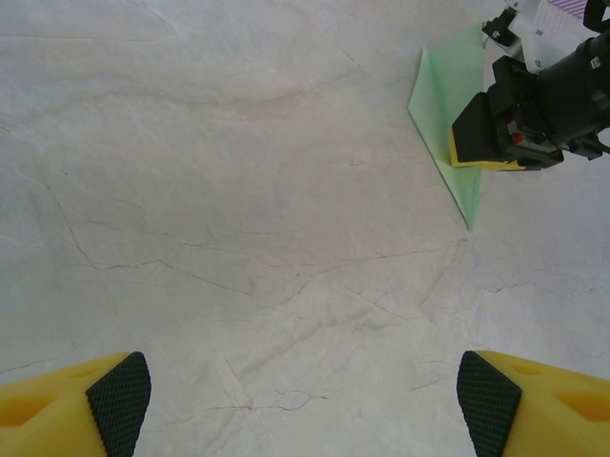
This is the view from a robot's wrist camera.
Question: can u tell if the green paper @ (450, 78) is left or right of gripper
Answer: Going by the photo, right.

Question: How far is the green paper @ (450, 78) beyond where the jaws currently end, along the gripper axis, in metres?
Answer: 0.338m more.

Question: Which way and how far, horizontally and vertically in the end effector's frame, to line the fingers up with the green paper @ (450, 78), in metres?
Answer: Go 0.153m right and 0.045m up.

